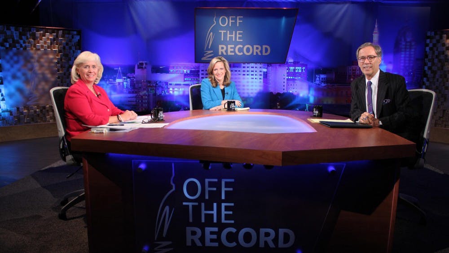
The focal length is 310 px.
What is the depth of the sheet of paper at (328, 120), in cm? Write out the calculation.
Edges: (308, 120), (352, 121)
True size ~ 32.8 cm
Apparent size = sqrt((352 - 308)**2 + (121 - 120)**2) = 44 px
Depth = focal length * true size / apparent size = 310 * 32.8 / 44 = 231.1 cm
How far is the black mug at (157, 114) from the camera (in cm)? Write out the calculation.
Edges: (157, 107), (157, 121)
True size ~ 10.4 cm
Apparent size = 121 - 107 = 14 px
Depth = focal length * true size / apparent size = 310 * 10.4 / 14 = 230.3 cm
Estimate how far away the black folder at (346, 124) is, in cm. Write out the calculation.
Edges: (321, 124), (371, 126)
True size ~ 30.6 cm
Apparent size = sqrt((371 - 321)**2 + (126 - 124)**2) = 50 px
Depth = focal length * true size / apparent size = 310 * 30.6 / 50 = 189.7 cm
